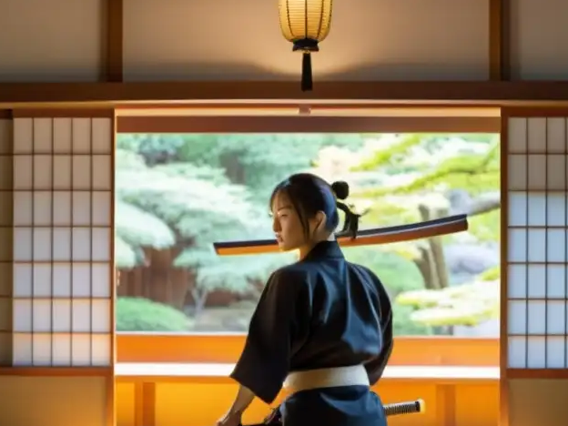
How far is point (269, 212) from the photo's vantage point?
4.40 meters

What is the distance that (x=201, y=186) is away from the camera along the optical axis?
10999 millimetres

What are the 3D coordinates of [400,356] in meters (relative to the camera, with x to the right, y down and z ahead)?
(0.83, 1.03, 8.08)

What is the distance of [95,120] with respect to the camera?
18.8ft

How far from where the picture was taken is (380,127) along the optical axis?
7697 millimetres

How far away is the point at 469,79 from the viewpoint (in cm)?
562

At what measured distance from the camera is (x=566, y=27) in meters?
5.65

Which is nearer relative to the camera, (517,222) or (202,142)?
(517,222)

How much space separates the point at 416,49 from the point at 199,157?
5.74 metres

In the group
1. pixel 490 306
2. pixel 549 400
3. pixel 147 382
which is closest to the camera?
pixel 549 400

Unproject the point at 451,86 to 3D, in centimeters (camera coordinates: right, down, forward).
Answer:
(82, -61, 557)

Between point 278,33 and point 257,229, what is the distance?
5.47 m

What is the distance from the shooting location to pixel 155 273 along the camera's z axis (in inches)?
432

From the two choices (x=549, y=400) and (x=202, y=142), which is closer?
(x=549, y=400)

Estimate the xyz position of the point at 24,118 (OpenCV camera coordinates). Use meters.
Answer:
(-1.31, -0.47, 5.75)

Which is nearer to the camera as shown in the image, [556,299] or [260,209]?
[556,299]

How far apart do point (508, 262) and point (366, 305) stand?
1.60m

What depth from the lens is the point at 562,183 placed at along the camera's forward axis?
5.66 metres

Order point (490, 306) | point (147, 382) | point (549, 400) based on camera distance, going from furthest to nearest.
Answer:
point (490, 306) > point (147, 382) > point (549, 400)

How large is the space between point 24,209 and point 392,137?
5.50 metres

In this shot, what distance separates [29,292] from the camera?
5690mm

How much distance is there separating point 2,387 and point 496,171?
6.15 m

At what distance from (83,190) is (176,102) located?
2.16 ft
